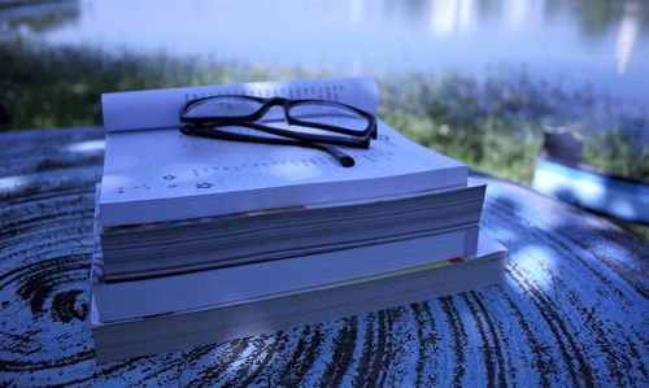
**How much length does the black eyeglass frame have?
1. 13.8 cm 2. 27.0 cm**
1.

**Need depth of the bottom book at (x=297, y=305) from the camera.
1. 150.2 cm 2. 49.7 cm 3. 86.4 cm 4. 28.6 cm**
2.

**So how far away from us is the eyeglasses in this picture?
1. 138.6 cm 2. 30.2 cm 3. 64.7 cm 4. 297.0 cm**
3.

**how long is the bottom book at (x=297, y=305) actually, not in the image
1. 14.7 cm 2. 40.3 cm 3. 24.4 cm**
3.

